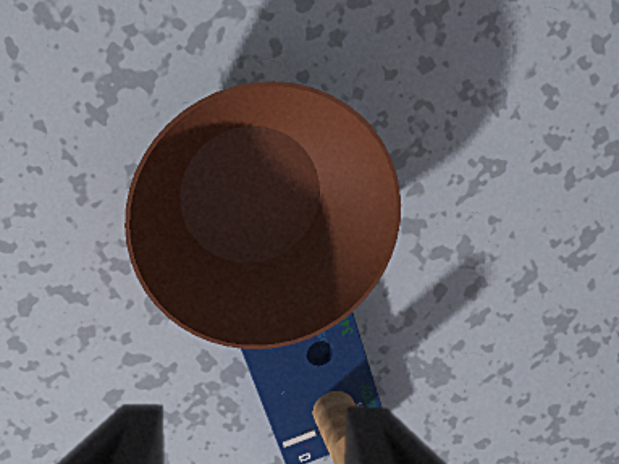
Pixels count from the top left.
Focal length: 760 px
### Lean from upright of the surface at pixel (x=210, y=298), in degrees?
Around 32 degrees

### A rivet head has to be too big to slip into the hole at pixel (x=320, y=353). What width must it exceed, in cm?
Around 1.2 centimeters

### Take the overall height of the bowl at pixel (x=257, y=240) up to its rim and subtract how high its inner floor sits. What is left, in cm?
Around 3.6 centimeters

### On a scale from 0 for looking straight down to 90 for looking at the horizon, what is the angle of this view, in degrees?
Around 24 degrees

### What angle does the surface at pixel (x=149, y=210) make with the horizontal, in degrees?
Around 59 degrees

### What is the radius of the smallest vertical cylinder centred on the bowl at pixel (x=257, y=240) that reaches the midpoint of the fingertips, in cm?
Around 4.9 centimeters

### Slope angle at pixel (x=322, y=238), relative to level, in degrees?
Around 54 degrees

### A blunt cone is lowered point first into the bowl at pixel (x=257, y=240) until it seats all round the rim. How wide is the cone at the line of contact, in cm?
Around 10.1 centimeters

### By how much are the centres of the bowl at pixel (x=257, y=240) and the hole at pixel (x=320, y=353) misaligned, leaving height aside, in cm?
Around 7.9 centimeters

